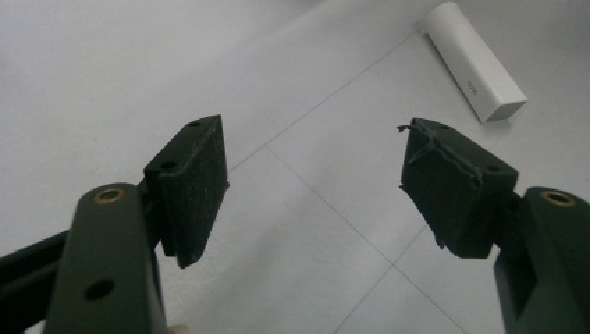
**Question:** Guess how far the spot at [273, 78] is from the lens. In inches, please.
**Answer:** approx. 7.8in

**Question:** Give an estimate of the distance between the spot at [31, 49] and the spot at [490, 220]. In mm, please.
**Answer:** approx. 281mm

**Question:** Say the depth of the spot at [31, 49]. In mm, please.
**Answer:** approx. 206mm

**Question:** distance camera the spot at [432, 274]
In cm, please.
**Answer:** approx. 14.0cm

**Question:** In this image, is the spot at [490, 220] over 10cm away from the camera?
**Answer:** no

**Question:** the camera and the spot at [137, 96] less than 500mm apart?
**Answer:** yes

